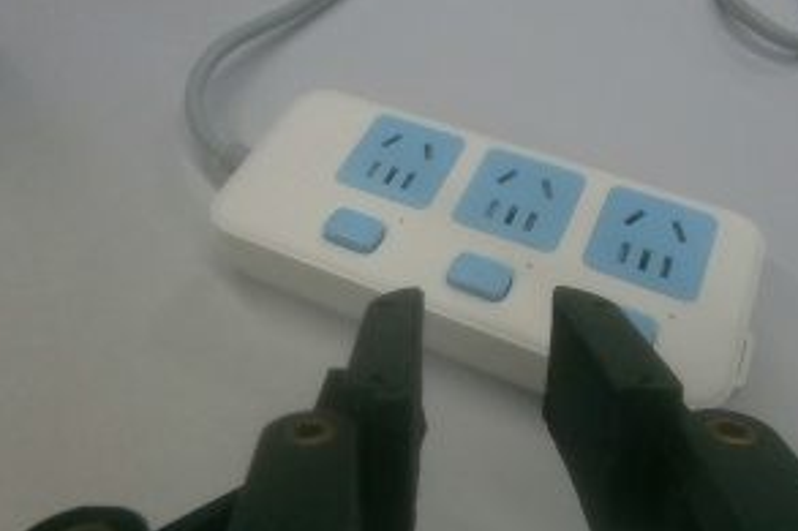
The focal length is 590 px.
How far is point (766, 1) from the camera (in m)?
0.284
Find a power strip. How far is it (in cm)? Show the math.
Pixel: (377, 202)
Edge pixels: (233, 179), (749, 335)
Span in pixels = sqrt((749 - 233)^2 + (335 - 179)^2) = 539 px
Actual span ≈ 16.6 cm
Distance from the camera = focal length * actual span / span in pixels = 590 * 16.6 / 539 = 18.2 cm
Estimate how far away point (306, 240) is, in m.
0.183
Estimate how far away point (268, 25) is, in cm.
27.6
